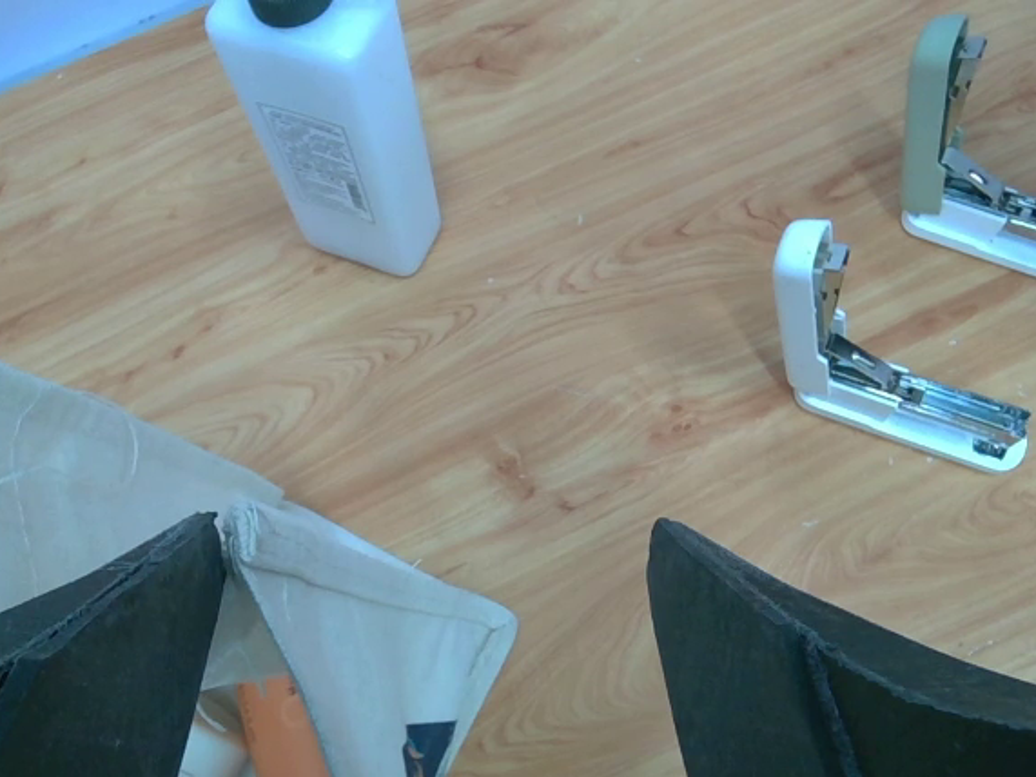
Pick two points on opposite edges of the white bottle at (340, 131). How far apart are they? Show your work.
True span ≈ 7.7 cm
Opposite edges: (263, 148), (417, 115)
Span in the image = √((417 - 263)² + (148 - 115)²) = 157 px
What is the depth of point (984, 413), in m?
0.361
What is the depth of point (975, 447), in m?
0.371
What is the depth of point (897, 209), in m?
0.432
